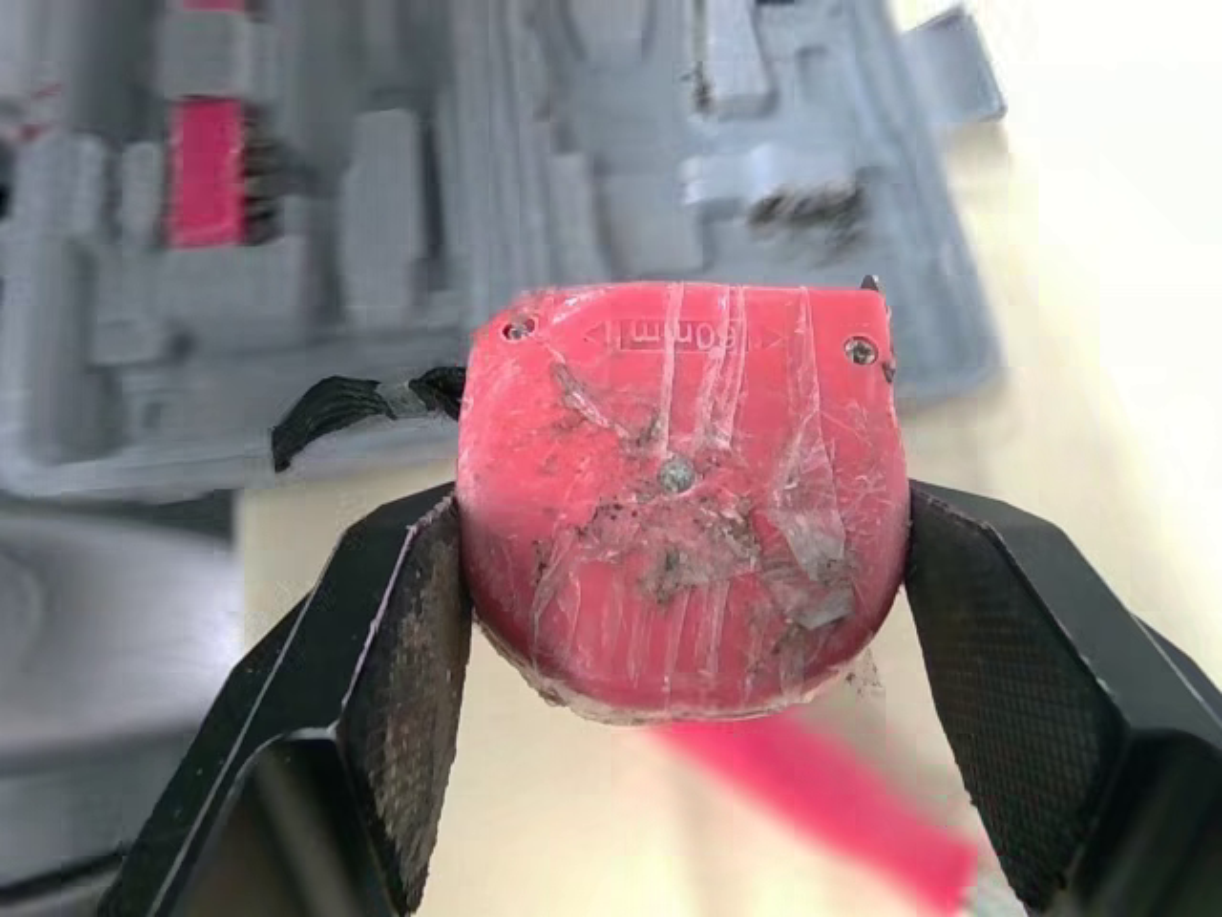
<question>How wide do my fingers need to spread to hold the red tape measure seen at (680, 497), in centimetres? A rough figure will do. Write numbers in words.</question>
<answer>Five centimetres.</answer>
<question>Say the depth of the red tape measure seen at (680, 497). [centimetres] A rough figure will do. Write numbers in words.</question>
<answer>Nine centimetres.</answer>
